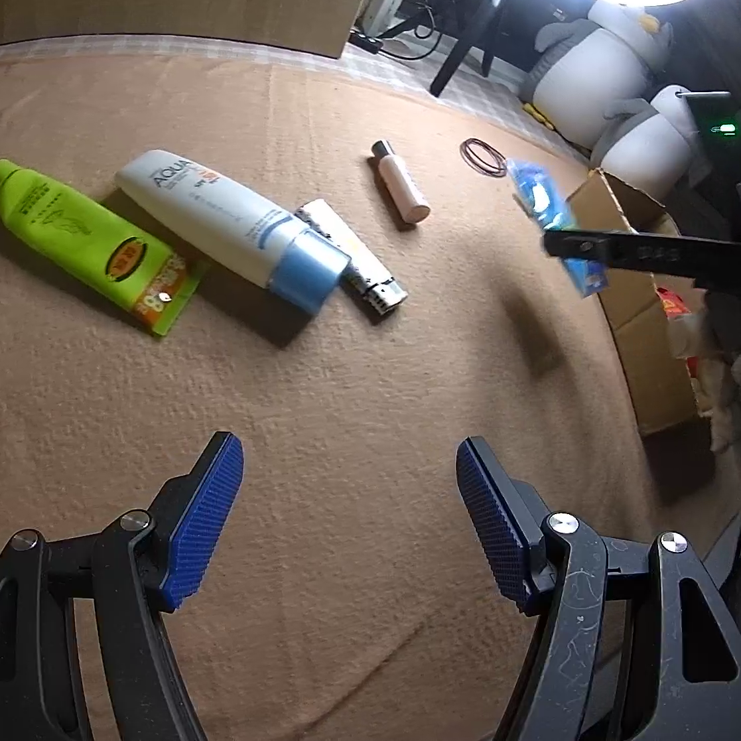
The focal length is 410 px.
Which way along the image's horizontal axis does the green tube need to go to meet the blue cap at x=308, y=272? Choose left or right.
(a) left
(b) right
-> b
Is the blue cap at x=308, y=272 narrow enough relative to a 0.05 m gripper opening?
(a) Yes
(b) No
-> a
